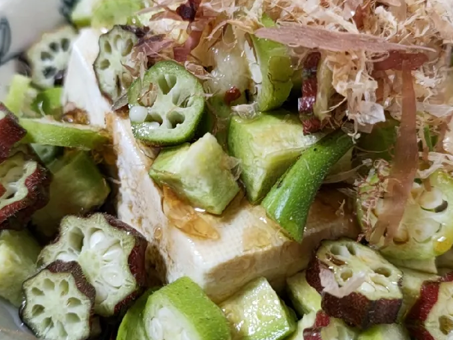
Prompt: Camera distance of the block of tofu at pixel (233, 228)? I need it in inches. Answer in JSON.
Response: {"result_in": 7.3}

